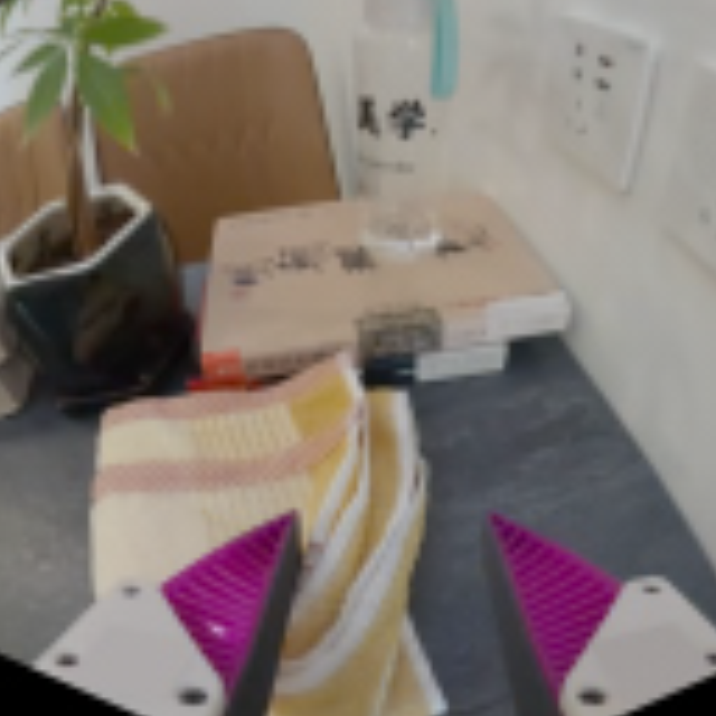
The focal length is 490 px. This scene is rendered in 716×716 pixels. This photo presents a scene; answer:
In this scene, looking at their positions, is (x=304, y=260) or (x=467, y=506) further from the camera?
(x=304, y=260)

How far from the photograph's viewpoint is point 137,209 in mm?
293

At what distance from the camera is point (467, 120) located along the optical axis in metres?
0.40

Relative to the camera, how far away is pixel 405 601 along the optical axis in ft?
0.73

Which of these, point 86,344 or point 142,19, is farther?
point 86,344

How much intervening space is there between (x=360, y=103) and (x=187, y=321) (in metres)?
0.19

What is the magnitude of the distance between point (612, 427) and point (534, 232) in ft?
0.51

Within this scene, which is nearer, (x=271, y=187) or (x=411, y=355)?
(x=411, y=355)

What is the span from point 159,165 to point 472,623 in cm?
80.5

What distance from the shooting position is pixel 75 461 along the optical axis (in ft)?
0.94

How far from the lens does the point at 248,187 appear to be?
814 millimetres

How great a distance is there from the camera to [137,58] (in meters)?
0.65

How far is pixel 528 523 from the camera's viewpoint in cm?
24.6

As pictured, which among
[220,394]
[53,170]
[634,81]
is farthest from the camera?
[53,170]

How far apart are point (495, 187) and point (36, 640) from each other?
47.3 cm

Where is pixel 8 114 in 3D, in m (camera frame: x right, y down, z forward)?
(-0.604, -0.397, 0.585)

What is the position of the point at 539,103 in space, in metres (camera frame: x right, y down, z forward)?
(0.121, -0.170, 0.281)

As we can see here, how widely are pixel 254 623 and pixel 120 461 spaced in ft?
0.56

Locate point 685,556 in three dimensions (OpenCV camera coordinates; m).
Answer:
(0.183, 0.117, 0.214)

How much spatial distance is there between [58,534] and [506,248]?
1.193 ft

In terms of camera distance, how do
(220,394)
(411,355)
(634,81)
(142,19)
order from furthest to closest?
(411,355)
(220,394)
(634,81)
(142,19)

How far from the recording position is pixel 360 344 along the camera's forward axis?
289 millimetres

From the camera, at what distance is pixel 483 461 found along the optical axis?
0.28 metres
